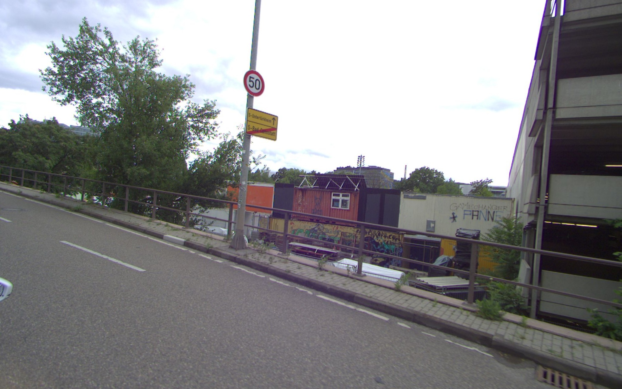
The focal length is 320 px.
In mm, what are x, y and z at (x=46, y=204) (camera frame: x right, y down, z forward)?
(-11610, 63, 13942)

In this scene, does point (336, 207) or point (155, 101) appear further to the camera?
point (336, 207)

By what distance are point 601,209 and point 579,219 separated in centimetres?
58

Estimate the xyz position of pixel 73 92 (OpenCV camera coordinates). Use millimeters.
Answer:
(-10710, -4771, 14323)

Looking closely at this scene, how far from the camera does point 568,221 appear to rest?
1001 centimetres

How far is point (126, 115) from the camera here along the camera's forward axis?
1258 centimetres

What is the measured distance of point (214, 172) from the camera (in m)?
15.1

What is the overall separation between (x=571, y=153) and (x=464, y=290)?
7.99m

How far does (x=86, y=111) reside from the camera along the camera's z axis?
14.6 metres

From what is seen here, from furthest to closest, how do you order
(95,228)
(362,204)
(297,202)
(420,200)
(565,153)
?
(297,202) → (362,204) → (420,200) → (565,153) → (95,228)

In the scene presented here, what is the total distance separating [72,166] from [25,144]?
5.13 metres

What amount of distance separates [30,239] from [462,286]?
14055 millimetres

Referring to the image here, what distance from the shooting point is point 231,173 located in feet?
48.9

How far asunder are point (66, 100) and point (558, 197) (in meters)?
19.3

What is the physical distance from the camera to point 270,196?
2890cm

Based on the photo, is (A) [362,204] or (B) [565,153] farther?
(A) [362,204]

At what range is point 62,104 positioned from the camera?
552 inches

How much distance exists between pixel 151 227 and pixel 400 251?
17419 mm

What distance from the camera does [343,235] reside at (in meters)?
25.1

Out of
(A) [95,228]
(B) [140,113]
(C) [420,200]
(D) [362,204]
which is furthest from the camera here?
(D) [362,204]

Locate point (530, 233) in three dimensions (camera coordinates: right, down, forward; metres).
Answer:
(8.36, 1.10, 12.25)

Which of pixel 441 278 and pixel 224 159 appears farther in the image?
pixel 224 159

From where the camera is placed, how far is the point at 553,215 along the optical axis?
9.88 m
